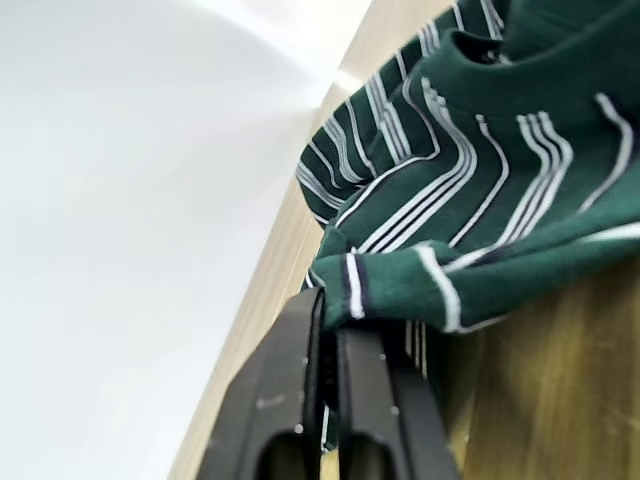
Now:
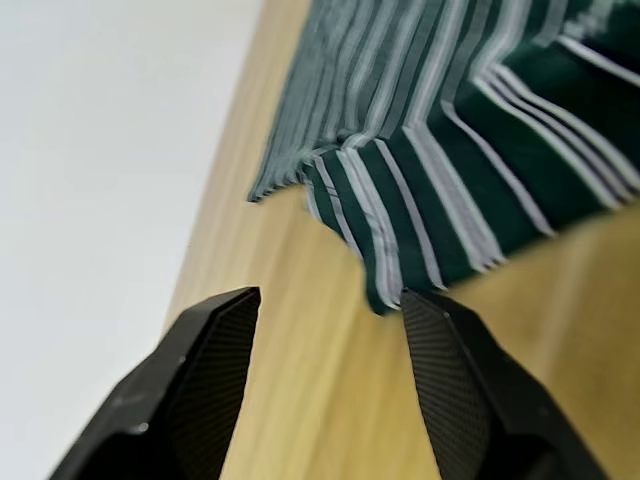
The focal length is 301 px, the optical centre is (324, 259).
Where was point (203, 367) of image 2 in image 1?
on the gripper
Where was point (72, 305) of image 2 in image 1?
[53, 462]
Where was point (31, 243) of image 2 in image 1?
[26, 389]
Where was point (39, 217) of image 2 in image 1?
[40, 360]
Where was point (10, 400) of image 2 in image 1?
out of view
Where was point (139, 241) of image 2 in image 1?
[139, 384]
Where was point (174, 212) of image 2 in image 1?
[182, 349]
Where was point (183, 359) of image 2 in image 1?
on the gripper
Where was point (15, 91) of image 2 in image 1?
[45, 236]
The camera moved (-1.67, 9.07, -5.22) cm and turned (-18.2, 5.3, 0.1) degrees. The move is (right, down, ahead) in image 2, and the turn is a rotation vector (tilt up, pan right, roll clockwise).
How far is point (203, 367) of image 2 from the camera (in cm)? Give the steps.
Same point in image 1: it moves with the camera, so can't triangulate
Depth ≈ 6.2 cm
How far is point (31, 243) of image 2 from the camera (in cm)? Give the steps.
Same point in image 1: (26, 389)
Lens distortion: small
Without the rotation = (26, 389) rotated by (18.2, -5.3, -0.1) degrees = (-5, 294)
Parallax in y = 294 - 243 = 51 px
Pixels from centre = 294 - 259 = 35 px
Depth = (focal length * move down - pixels from centre * move ahead) / parallax = (301 * 9.07 - 35 * (-5.22)) / 51 = (2730.07 - (-182.7)) / 51 = 2912.77 / 51 = 57.1 cm
